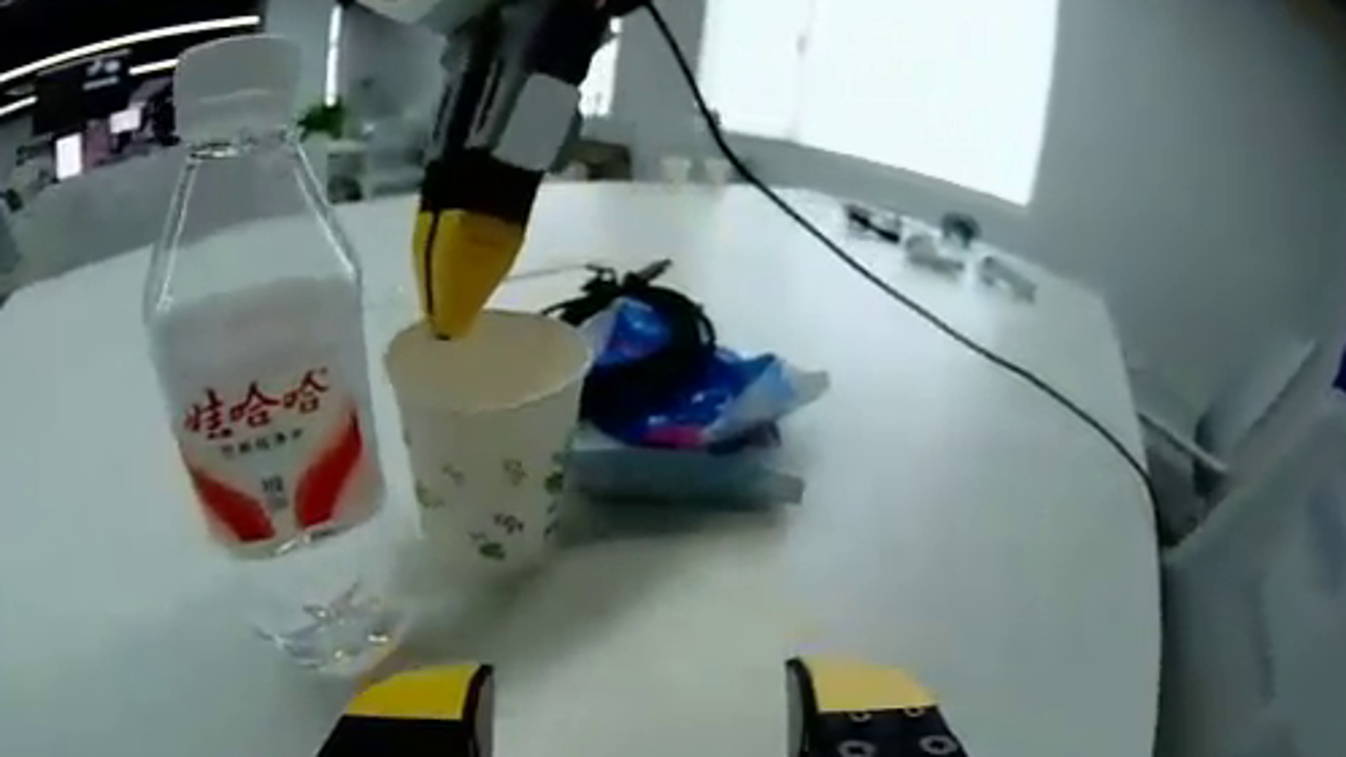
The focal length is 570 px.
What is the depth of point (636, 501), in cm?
25.3
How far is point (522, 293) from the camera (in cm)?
49.1
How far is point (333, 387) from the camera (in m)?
0.115
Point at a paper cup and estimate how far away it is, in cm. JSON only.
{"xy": [460, 412], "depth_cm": 16.3}
